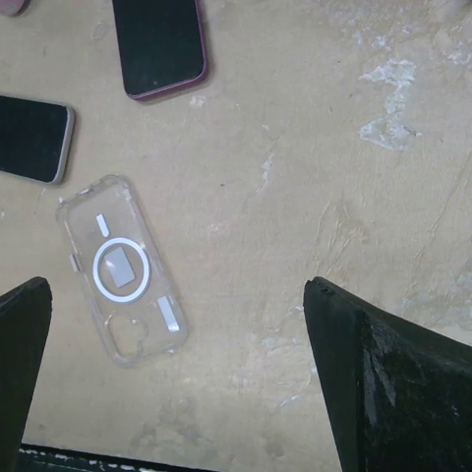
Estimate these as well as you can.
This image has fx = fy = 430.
the way the phone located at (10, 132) has to move sideways to be horizontally centred in the shot: right.
Horizontal move in the image needed to bring the phone to the case located at (114, 256): right.
Vertical direction of the case located at (114, 256) from the phone in the frame: down
